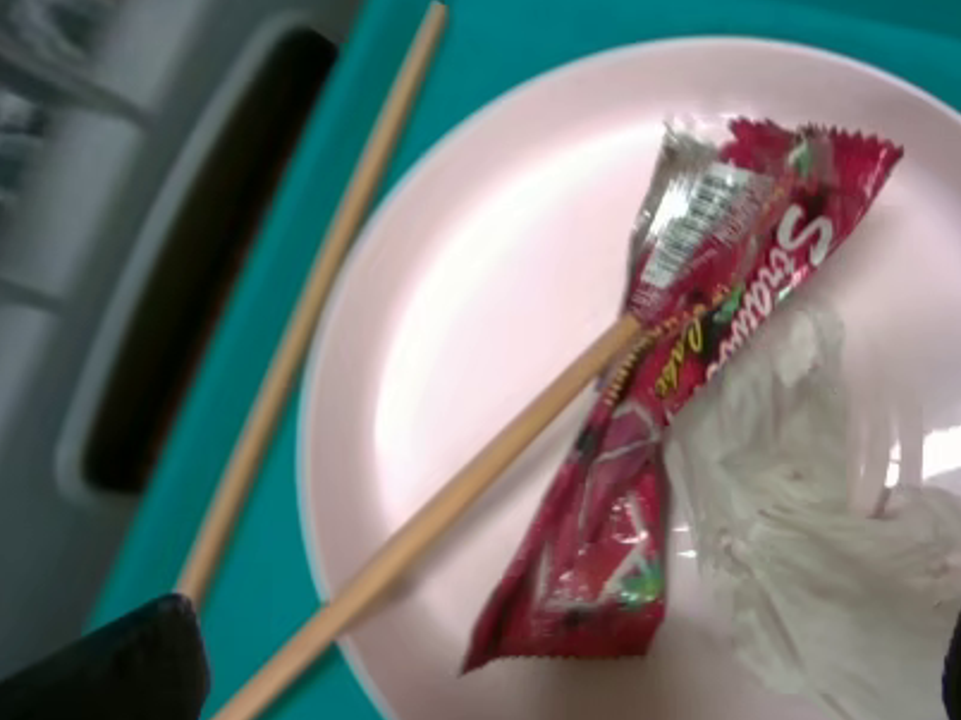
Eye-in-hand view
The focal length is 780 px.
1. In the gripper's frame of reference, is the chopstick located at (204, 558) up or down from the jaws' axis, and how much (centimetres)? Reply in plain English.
The up/down move of the end effector in its own frame that lines it up with the chopstick located at (204, 558) is 8.0 centimetres down.
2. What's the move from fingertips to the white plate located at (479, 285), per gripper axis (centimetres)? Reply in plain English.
Roughly 2.6 centimetres to the left, 0.0 centimetres up and 12.9 centimetres forward.
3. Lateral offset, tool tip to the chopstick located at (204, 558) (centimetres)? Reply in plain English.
Something like 11.0 centimetres to the left.
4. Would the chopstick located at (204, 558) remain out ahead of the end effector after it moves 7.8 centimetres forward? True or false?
True
